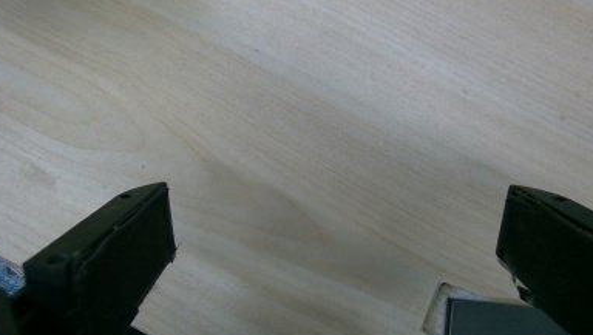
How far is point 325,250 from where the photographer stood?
124mm

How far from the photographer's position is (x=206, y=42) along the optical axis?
0.427ft

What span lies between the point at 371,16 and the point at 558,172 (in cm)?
9.3

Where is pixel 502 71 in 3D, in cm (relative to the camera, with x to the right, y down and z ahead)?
(8.0, -3.7, 12.8)

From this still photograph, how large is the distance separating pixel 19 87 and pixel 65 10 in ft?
0.114

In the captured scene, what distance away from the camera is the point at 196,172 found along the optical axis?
12.7 centimetres

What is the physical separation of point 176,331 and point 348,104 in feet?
0.349

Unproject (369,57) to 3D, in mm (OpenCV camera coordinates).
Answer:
(28, -42, 129)

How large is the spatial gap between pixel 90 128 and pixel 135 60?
0.102 ft

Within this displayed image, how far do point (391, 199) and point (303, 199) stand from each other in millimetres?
33

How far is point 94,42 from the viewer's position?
0.131 metres

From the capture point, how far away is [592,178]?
0.125 meters

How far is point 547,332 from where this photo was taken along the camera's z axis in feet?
0.398

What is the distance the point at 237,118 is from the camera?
12.8 centimetres

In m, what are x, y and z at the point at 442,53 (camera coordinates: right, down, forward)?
(0.056, -0.044, 0.129)

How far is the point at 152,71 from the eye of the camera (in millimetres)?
130

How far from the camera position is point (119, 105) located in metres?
0.129

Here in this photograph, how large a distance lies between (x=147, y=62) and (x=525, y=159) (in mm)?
150
